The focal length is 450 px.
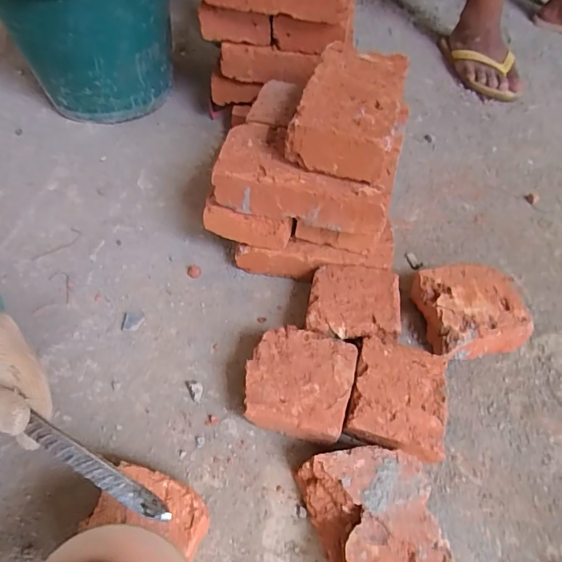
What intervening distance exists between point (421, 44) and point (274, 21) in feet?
1.540

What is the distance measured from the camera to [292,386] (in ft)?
1.427

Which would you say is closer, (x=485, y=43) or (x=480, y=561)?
(x=480, y=561)

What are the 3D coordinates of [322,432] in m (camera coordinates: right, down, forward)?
(0.039, 0.141, 0.415)

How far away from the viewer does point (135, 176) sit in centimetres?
66.5

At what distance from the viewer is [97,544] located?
24.7 centimetres

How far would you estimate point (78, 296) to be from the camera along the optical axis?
1.778 feet

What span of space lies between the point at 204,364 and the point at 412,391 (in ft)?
0.736

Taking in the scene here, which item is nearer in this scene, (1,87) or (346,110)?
(346,110)

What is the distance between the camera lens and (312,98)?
458 mm

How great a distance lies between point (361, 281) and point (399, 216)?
17.5 cm

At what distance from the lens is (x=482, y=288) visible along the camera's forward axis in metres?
0.506

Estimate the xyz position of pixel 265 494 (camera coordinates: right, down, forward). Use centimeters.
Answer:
(-1.4, 20.4, 42.1)

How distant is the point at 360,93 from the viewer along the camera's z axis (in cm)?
46.9

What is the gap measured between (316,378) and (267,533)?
148 mm

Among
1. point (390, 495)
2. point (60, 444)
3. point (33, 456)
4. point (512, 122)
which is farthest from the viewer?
point (512, 122)

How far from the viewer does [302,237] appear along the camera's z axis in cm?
55.0

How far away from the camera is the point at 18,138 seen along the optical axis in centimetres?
72.5

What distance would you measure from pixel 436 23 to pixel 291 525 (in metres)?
0.979

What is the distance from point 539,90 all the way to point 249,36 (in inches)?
21.65

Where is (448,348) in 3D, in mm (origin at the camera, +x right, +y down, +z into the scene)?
(180, 74, 484)

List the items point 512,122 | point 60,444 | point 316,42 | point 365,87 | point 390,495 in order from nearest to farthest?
1. point 60,444
2. point 390,495
3. point 365,87
4. point 316,42
5. point 512,122

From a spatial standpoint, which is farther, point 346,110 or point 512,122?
point 512,122
